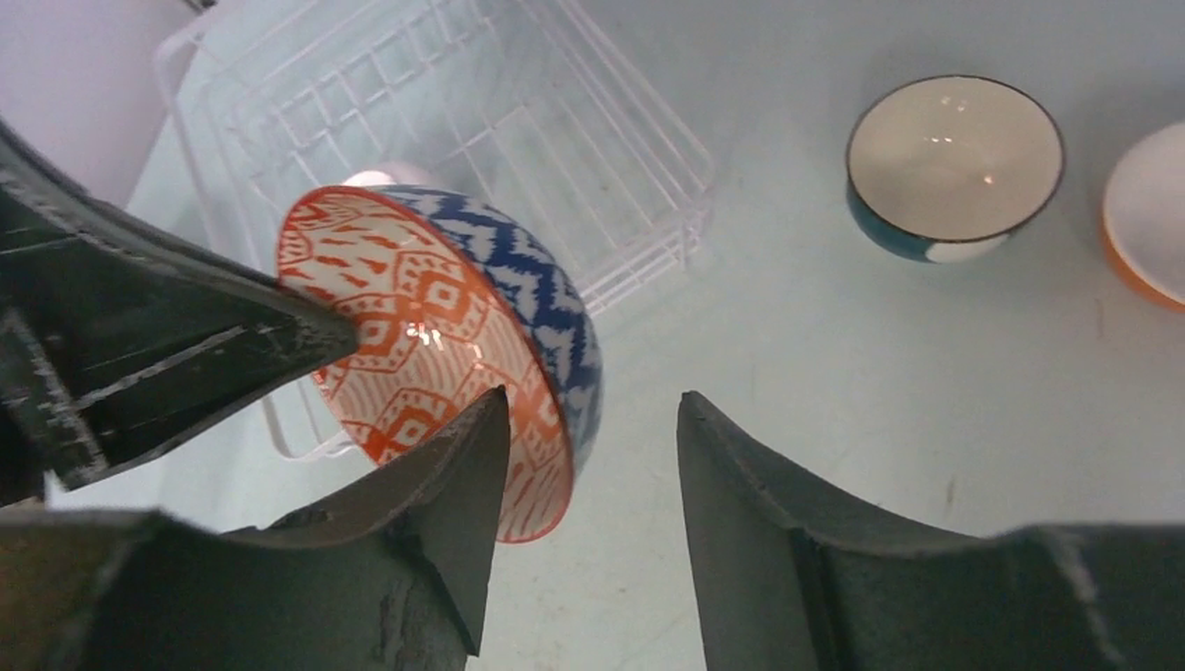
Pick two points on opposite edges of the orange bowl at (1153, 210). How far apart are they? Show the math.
Real size ~ 8.6 cm
Edges: (1142, 140), (1142, 294)
Size in the image = 294 - 140 = 154 px
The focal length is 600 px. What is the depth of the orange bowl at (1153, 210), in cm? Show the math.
Distance = focal length * real size / size in the image = 600 * 8.6 / 154 = 33.5 cm
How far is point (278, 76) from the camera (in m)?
0.621
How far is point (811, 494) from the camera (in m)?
0.085
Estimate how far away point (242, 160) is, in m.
0.599
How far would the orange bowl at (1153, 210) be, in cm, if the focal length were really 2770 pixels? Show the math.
Distance = focal length * real size / size in the image = 2770 * 8.6 / 154 = 154.7 cm
